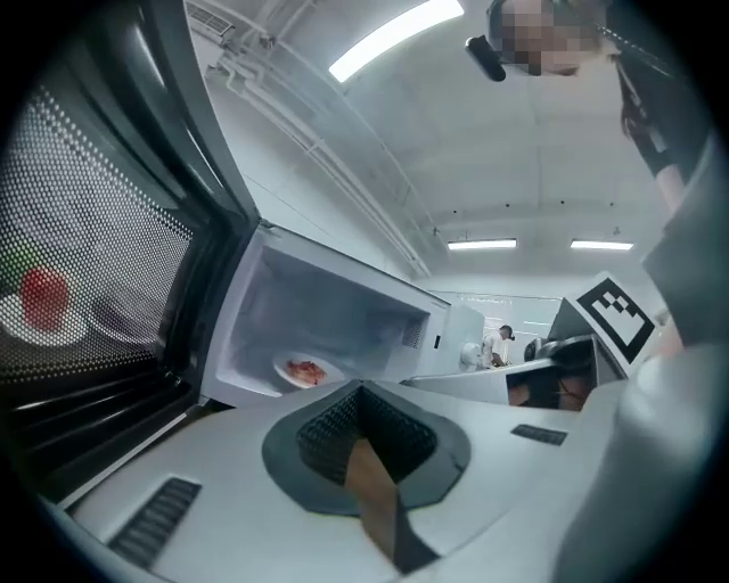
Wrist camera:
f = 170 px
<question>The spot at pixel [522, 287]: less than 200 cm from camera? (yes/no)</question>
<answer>no</answer>
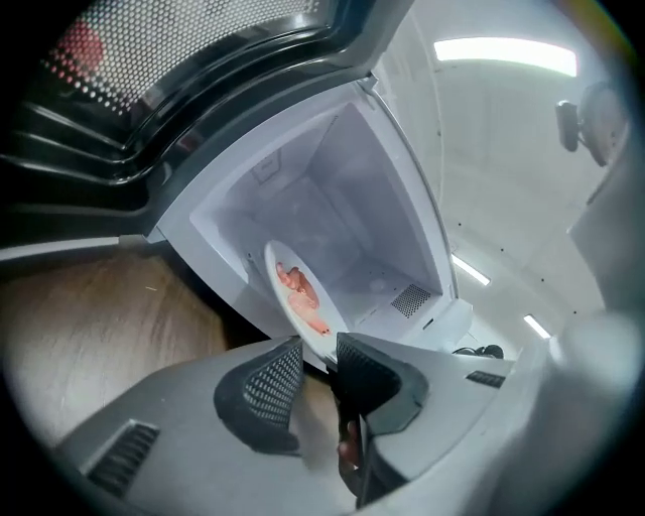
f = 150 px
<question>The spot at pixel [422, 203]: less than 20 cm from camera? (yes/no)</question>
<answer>yes</answer>
